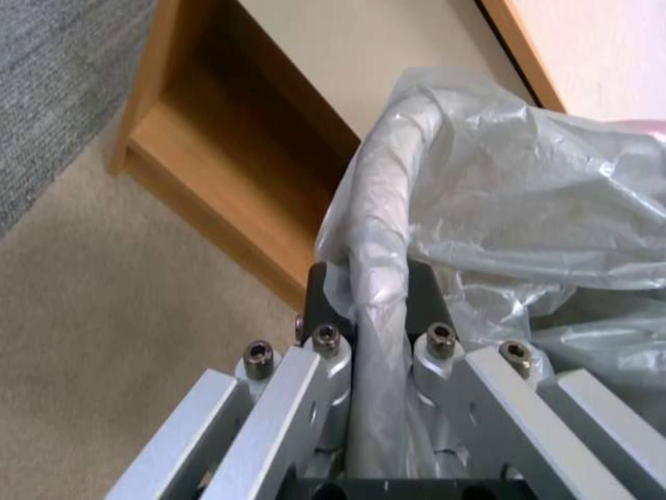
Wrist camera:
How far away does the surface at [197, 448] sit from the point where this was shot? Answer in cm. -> 7.0 cm.
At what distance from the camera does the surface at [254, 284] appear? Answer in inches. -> 21.7 in.
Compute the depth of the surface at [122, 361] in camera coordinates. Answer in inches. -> 15.3 in.
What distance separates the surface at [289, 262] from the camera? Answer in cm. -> 53.0 cm.
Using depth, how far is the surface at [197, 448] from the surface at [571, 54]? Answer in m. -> 0.764 m.
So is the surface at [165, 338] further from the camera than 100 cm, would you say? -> No.
